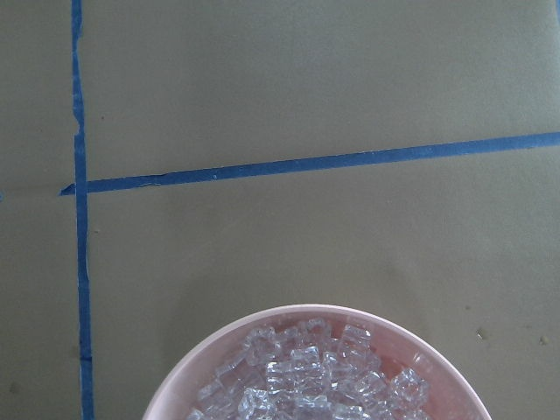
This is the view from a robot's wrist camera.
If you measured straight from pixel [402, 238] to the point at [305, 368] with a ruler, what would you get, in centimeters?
About 12.4 cm
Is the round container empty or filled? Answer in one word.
Filled
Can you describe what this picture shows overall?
A round pink container holding many clear, chunky pieces sits at the bottom of the view, partly cut off by the edge. Behind it is a plain grey-brown surface marked with strips of blue tape, and a few small specks are scattered on it.
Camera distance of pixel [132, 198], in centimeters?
About 33.6 cm
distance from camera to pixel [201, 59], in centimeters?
About 34.3 cm
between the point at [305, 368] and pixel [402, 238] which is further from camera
Pixel [402, 238]
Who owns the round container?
The photo can't tell me who owns it.
